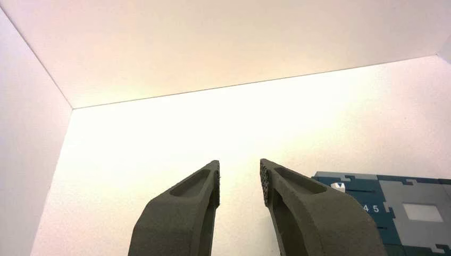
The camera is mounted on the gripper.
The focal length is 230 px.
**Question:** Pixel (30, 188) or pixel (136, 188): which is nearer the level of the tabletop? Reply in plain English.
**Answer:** It's pixel (136, 188).

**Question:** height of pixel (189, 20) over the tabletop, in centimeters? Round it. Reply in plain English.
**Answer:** Its height is 18 cm.

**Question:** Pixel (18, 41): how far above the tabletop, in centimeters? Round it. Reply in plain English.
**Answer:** Its height is 19 cm.

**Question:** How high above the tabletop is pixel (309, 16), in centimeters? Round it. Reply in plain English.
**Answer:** Its height is 16 cm.

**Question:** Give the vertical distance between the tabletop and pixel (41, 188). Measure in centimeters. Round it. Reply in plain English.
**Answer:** Its height is 2 cm.

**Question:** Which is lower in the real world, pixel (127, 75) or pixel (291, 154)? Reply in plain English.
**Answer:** It's pixel (291, 154).

